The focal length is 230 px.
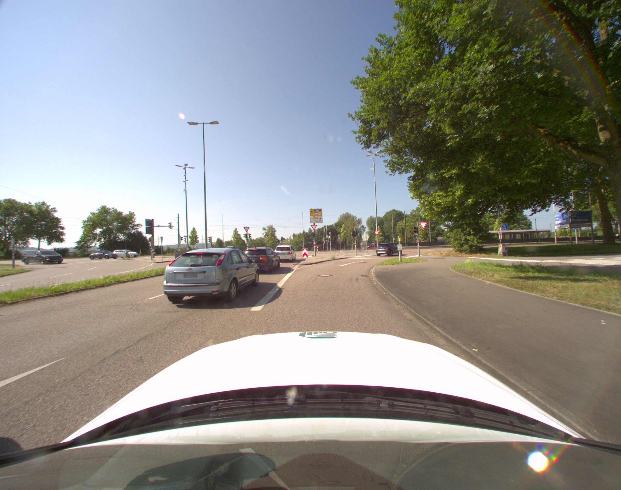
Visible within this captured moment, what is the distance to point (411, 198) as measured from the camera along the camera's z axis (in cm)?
1188

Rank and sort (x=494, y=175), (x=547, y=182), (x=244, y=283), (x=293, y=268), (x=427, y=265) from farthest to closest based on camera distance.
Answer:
(x=547, y=182)
(x=293, y=268)
(x=427, y=265)
(x=494, y=175)
(x=244, y=283)

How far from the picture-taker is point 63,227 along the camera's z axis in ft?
231

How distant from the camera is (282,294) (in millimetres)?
7244

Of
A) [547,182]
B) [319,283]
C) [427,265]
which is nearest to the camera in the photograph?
[319,283]

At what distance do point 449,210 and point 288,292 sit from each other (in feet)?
78.7

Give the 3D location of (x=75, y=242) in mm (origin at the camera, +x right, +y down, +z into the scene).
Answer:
(-67015, -190, 64939)

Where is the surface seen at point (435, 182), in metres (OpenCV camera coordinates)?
(5.51, -2.74, 10.59)

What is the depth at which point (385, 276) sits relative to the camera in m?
9.72

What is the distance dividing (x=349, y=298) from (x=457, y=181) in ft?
29.0

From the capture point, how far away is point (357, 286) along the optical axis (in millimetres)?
8402

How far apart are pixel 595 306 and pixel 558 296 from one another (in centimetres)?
79

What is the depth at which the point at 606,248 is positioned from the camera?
22798 millimetres

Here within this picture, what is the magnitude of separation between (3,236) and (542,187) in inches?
4631

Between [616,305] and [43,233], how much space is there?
10541 cm

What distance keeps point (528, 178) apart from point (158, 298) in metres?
26.7

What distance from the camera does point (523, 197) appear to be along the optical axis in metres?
20.0

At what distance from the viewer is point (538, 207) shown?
25.0 metres

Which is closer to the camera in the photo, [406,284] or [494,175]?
[406,284]

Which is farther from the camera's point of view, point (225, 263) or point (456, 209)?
point (456, 209)

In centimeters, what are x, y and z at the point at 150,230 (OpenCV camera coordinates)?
(-2658, -215, 3750)

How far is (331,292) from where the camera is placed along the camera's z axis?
7484 mm

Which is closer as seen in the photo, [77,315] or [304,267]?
[77,315]
